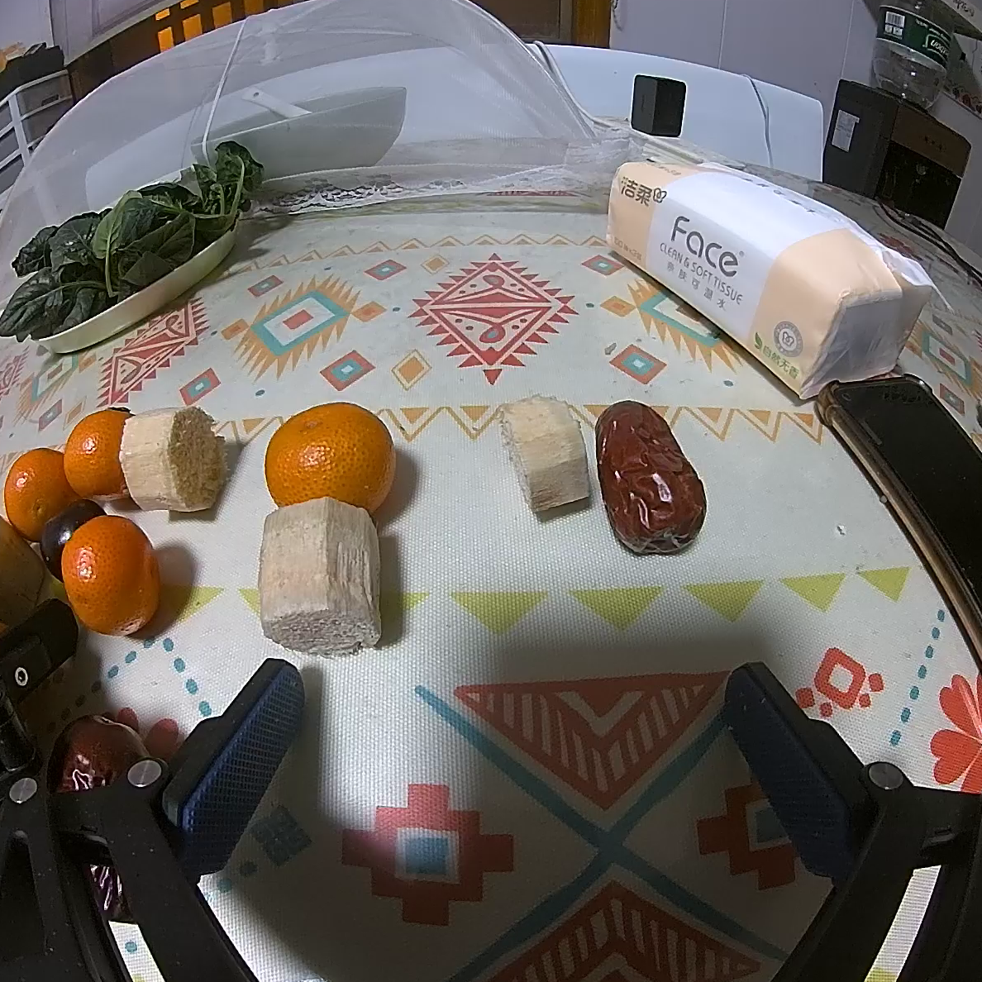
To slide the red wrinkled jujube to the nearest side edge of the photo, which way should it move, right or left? Right
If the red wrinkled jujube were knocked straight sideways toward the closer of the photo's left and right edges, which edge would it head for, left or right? Right
